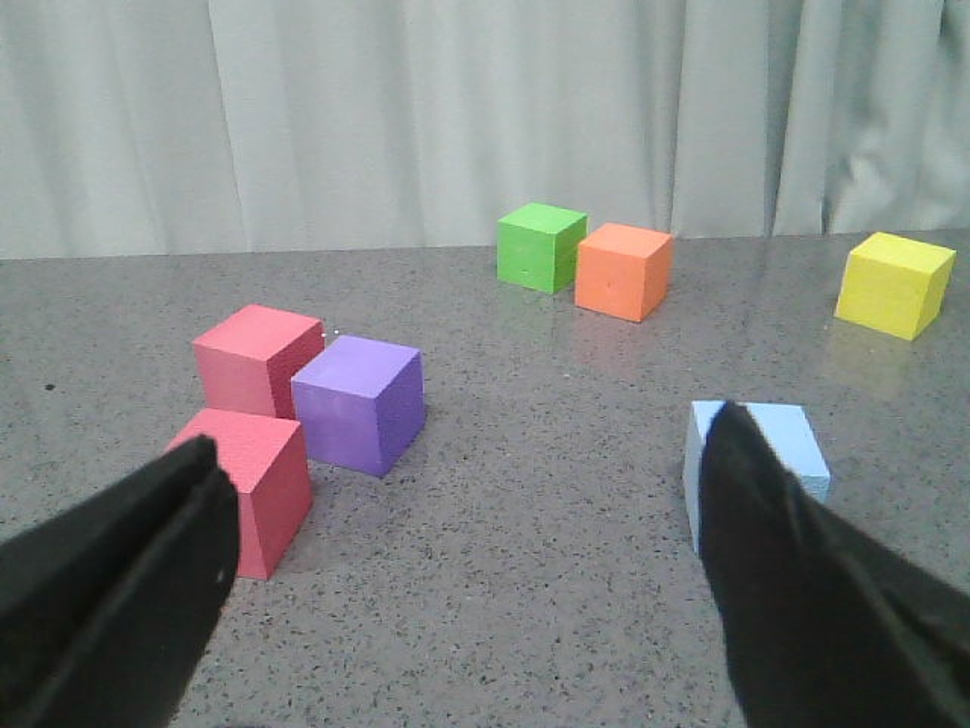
Question: Find the true width of the yellow cube located at [898, 276]. Report lengths in millimetres. Digits only.
Answer: 77

Question: From this photo, how wide is the purple cube located at [358, 395]? Report lengths in millimetres. Digits only.
Answer: 89

Question: Quick check: the smoother block located at [625, 264] wider than 50 millimetres?
Answer: yes

Question: Tell me the distance from the viewpoint to the rough block located at [261, 451]. Report lengths in millimetres. Digits only.
Answer: 393

